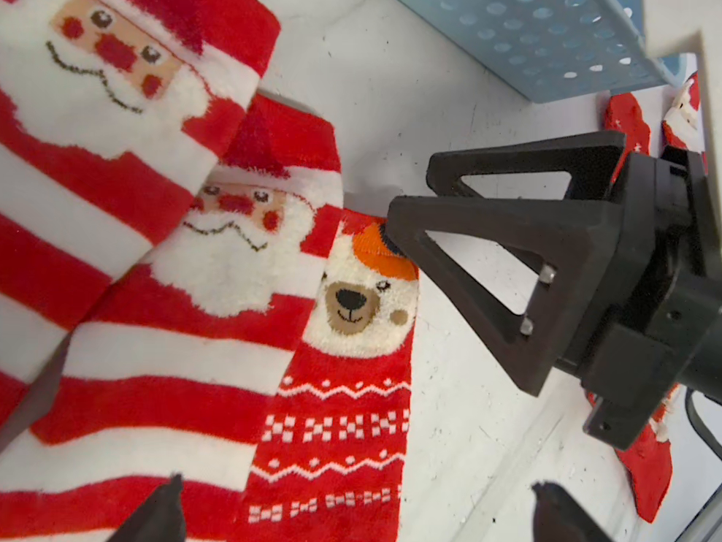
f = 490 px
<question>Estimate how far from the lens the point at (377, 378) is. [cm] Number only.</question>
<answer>20.8</answer>
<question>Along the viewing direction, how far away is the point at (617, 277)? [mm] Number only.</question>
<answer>143</answer>
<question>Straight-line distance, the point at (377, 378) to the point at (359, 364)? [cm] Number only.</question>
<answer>1.1</answer>
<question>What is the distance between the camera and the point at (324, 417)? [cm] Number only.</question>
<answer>19.4</answer>
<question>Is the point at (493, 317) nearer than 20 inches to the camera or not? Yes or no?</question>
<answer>yes</answer>
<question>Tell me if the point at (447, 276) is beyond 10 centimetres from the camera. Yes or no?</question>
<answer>yes</answer>
